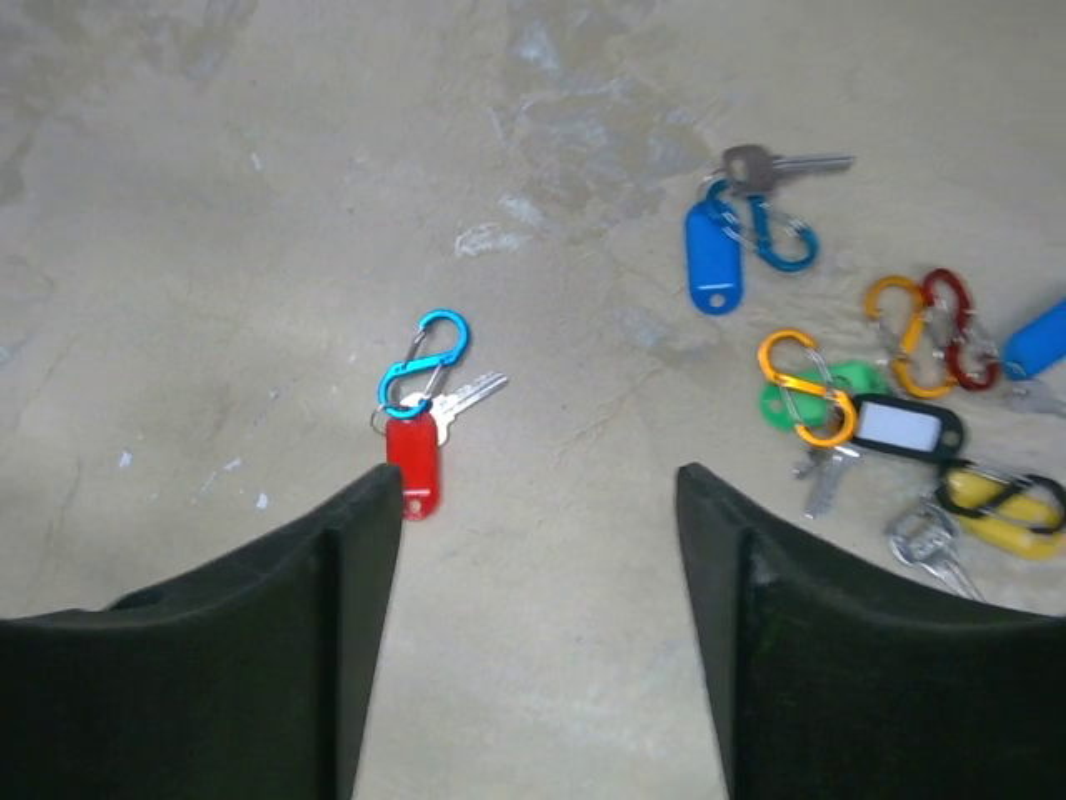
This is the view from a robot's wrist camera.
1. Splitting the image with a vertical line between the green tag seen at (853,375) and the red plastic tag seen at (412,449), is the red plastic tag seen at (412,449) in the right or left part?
left
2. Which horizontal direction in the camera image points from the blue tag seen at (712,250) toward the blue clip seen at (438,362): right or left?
left
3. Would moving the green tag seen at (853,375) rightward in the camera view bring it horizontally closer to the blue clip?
no
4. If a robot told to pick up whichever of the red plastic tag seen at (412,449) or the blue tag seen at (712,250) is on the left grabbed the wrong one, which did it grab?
the blue tag
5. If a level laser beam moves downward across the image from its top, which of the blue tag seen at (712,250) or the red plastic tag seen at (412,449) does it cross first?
the blue tag
